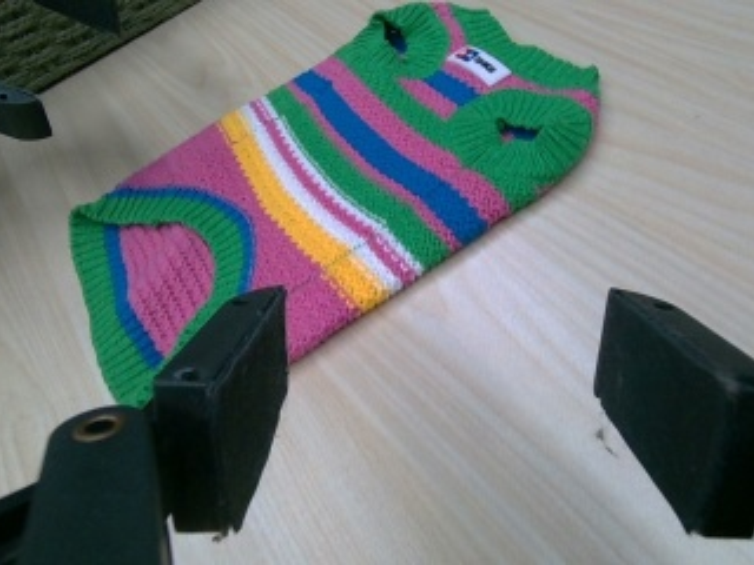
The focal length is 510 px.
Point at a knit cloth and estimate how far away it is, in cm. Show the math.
Pixel: (361, 170)
Opposite edges: (94, 343), (543, 52)
Apparent size = √((543 - 94)² + (343 - 52)²) = 535 px
Physical size ≈ 26.2 cm
Depth = focal length · physical size / apparent size = 510 · 26.2 / 535 = 25.0 cm
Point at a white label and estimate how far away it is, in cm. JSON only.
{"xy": [472, 57], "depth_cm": 26.9}
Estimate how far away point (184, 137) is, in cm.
30.8
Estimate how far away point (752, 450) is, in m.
0.067
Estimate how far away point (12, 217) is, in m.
0.303
